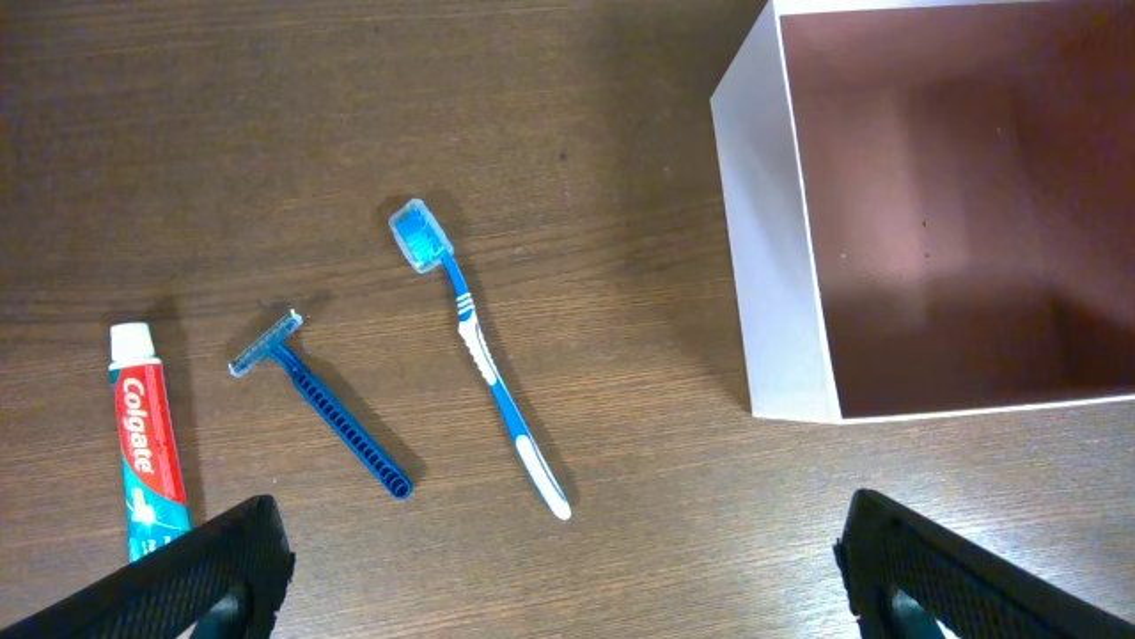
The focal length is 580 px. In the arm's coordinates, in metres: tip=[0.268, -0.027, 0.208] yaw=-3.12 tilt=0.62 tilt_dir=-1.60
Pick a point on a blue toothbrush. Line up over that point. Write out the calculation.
Blue toothbrush: at (419, 236)
Where the gripper would land: (552, 448)
Gap right in the image ≈ -0.073 m
Gap up in the image ≈ 0.113 m
Image right, in the arm's axes = (cos(yaw), sin(yaw)) = (cos(-3.12), sin(-3.12)) = (-1.000, -0.022)
Image up, in the arm's axes = (-sin(yaw), cos(yaw)) = (0.022, -1.000)
Move = gap right × image right + gap up × image up = -0.073 × (-1.000, -0.022) + 0.113 × (0.022, -1.000) = (0.075, -0.111) m
New position = tip + move = (0.268, -0.027) + (0.075, -0.111) = (0.343, -0.138) m
Length of the move = √(0.075² + (-0.111)²) = 0.134 m
Lined up already (within 0.02 m)? 0.134 ≥ 0.02, so no
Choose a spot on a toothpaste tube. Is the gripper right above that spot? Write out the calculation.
Toothpaste tube: at (151, 471)
Where the gripper would land: (552, 448)
Gap right in the image ≈ -0.200 m
Gap up in the image ≈ -0.012 m
Image right, in the arm's axes = (cos(yaw), sin(yaw)) = (cos(-3.12), sin(-3.12)) = (-1.000, -0.022)
Image up, in the arm's axes = (-sin(yaw), cos(yaw)) = (0.022, -1.000)
Move = gap right × image right + gap up × image up = -0.200 × (-1.000, -0.022) + (-0.012) × (0.022, -1.000) = (0.200, 0.016) m
New position = tip + move = (0.268, -0.027) + (0.200, 0.016) = (0.468, -0.011) m
Length of the move = √(0.200² + 0.016²) = 0.201 m
Lined up (within 0.02 m)? 0.201 ≥ 0.02, so no
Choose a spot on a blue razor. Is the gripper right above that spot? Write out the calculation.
Blue razor: at (270, 347)
Where the gripper would land: (552, 448)
Gap right in the image ≈ -0.149 m
Gap up in the image ≈ 0.052 m
Image right, in the arm's axes = (cos(yaw), sin(yaw)) = (cos(-3.12), sin(-3.12)) = (-1.000, -0.022)
Image up, in the arm's axes = (-sin(yaw), cos(yaw)) = (0.022, -1.000)
Move = gap right × image right + gap up × image up = -0.149 × (-1.000, -0.022) + 0.052 × (0.022, -1.000) = (0.150, -0.049) m
New position = tip + move = (0.268, -0.027) + (0.150, -0.049) = (0.418, -0.076) m
Length of the move = √(0.150² + (-0.049)²) = 0.158 m
Lined up (within 0.02 m)? 0.158 ≥ 0.02, so no
